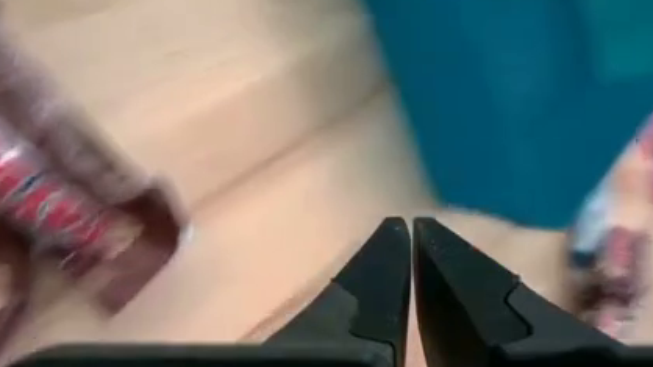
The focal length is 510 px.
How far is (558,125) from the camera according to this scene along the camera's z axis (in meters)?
0.34

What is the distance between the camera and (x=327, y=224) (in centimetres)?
23.6

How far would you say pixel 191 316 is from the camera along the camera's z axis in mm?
198

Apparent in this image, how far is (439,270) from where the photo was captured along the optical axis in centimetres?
8.0

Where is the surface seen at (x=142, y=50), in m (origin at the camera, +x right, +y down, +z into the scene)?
(-0.066, -0.048, 0.186)

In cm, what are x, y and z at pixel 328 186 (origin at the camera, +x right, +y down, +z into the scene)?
(0.1, 0.1, 23.6)

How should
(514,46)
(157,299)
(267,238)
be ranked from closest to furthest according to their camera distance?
(157,299) → (267,238) → (514,46)

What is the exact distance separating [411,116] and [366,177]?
0.130 feet

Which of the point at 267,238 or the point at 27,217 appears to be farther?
the point at 267,238

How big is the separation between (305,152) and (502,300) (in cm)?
16.6

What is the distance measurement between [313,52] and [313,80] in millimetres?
13

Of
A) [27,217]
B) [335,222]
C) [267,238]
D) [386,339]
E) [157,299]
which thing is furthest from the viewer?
[335,222]

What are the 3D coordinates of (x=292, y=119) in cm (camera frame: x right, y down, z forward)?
(-1.4, -2.8, 22.4)

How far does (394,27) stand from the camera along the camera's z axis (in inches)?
9.23

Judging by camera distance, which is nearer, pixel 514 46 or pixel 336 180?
pixel 336 180

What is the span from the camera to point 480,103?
0.21m

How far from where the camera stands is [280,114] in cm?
22.0

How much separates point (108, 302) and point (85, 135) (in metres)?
0.05

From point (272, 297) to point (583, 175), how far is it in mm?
177

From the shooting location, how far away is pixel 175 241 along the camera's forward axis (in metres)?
0.17

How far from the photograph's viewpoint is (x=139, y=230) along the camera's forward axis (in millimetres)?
166

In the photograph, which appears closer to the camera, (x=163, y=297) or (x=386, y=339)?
(x=386, y=339)

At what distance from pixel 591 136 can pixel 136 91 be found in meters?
0.26
